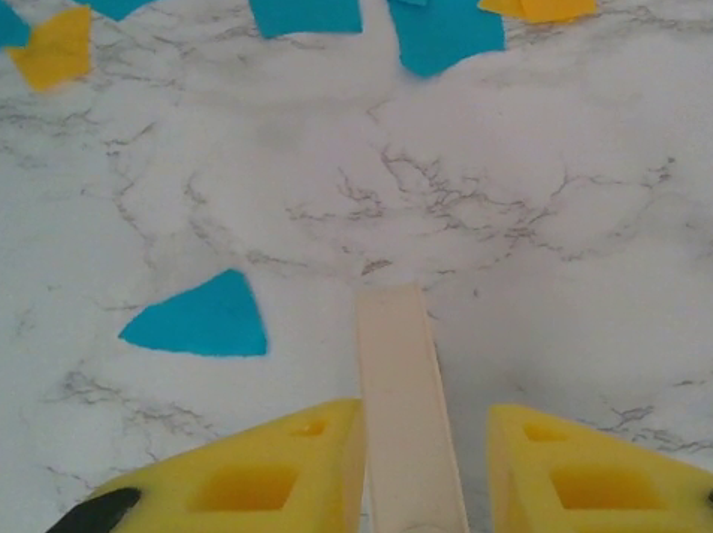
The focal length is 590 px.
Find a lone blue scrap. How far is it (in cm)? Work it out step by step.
Pixel: (202, 318)
Edge pixels: (141, 312), (259, 312)
Apparent span = 259 − 141 = 118 px
Actual span ≈ 5.6 cm
Distance from the camera = focal length × actual span ÷ apparent span = 590 × 5.6 ÷ 118 = 28.0 cm
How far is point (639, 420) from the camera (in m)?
0.25
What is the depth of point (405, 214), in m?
0.29
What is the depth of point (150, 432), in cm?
25.3
